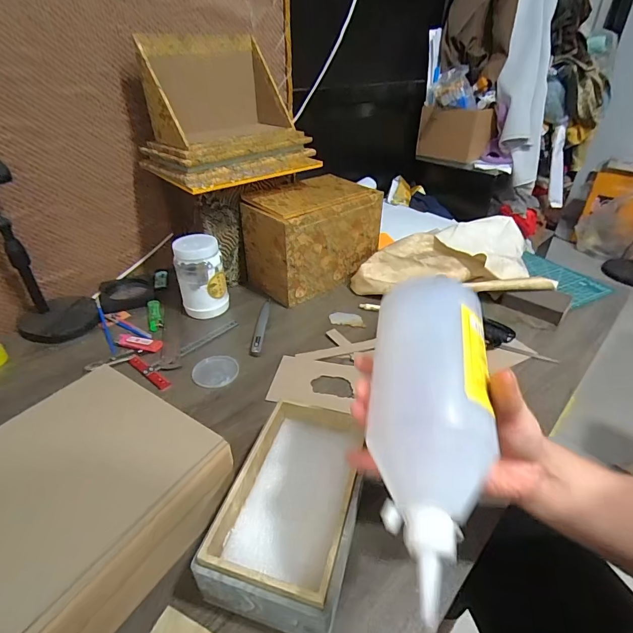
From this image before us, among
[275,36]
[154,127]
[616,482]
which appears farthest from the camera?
[275,36]

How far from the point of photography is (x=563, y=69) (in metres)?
1.199

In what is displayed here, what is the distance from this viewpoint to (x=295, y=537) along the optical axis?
32.3cm

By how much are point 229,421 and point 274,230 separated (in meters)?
0.310

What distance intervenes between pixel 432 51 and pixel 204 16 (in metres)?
0.803

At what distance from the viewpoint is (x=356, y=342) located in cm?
60.1

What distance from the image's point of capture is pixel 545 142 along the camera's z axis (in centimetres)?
136.9

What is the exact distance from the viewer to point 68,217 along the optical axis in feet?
2.112

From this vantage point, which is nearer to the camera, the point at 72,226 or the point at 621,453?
the point at 72,226

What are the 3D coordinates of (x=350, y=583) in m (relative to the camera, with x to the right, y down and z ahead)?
(0.029, 0.231, 0.329)

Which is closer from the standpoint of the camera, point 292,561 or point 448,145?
point 292,561

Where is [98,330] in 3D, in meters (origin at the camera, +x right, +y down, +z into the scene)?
(-0.356, 0.023, 0.619)

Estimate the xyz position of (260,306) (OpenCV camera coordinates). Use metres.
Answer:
(-0.103, -0.019, 0.699)

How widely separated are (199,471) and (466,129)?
4.166ft

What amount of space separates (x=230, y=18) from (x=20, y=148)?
0.420 m

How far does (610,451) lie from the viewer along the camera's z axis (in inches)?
51.49

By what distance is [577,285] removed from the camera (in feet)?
2.424

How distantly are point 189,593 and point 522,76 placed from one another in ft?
4.935

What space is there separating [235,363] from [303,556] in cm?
29.9

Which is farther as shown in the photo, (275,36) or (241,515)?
(275,36)

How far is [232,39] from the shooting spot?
0.642 meters

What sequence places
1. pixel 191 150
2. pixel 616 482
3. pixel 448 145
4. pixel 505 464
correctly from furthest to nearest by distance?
1. pixel 448 145
2. pixel 191 150
3. pixel 616 482
4. pixel 505 464

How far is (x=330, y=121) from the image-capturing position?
1013 millimetres
